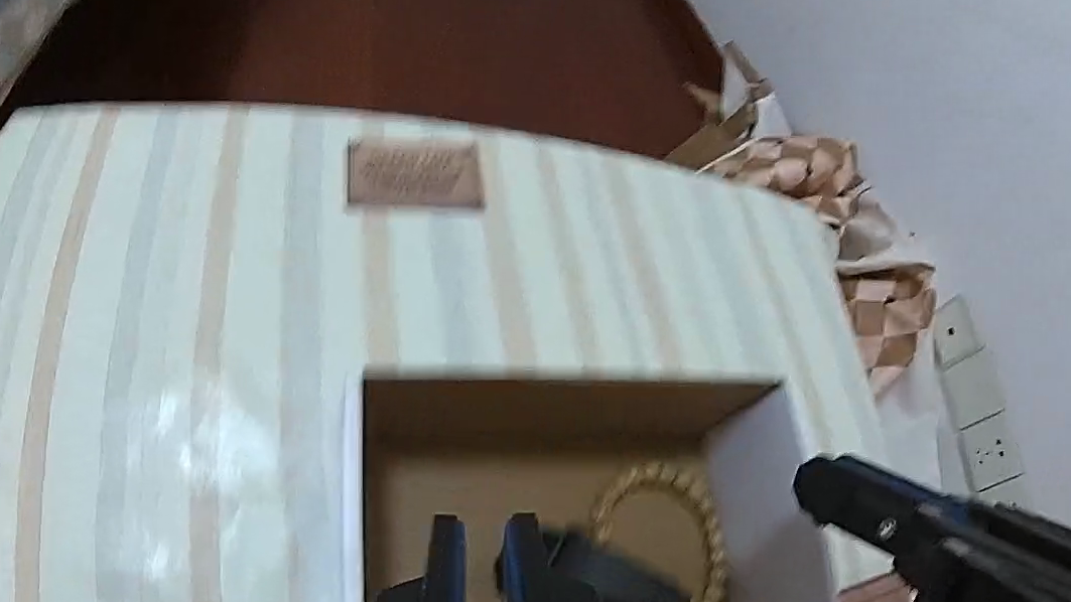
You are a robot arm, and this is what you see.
From one end to the other, the brown label at (393, 175) is roughly 0.074 metres.
The depth at the brown label at (393, 175) is 0.325 metres.
